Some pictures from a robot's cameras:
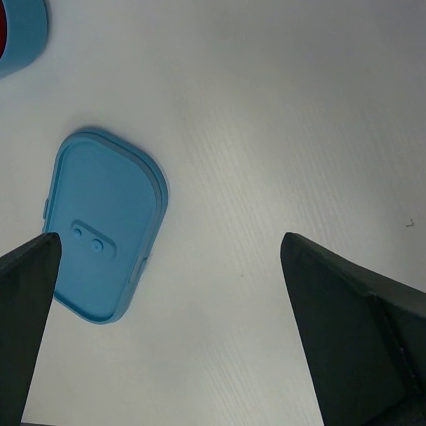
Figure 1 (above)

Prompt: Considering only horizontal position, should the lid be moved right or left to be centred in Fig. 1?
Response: right

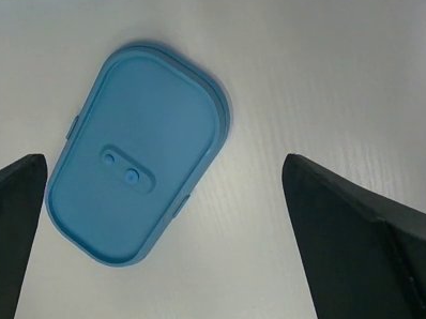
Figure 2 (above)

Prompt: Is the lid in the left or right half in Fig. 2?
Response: left

